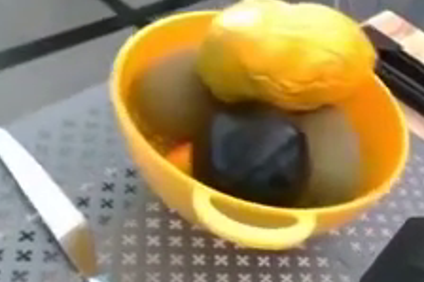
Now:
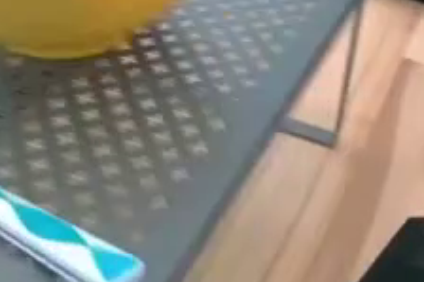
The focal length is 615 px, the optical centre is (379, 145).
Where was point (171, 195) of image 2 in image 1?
out of view
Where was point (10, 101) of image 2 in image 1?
[190, 267]
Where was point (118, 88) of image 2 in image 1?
[270, 274]
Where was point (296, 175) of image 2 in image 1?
out of view
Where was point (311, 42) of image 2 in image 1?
out of view
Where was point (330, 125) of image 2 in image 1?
hidden
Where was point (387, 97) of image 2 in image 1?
out of view
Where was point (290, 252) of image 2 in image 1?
out of view
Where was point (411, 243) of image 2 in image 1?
on the gripper
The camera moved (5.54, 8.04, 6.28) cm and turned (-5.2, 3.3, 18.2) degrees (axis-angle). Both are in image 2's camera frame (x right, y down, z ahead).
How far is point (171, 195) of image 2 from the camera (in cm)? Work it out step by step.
Same point in image 1: out of view, so can't triangulate
Depth ≈ 22.2 cm
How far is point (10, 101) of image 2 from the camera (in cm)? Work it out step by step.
Same point in image 1: (190, 267)
Lens distortion: too large to triangulate
Depth ≈ 24.4 cm
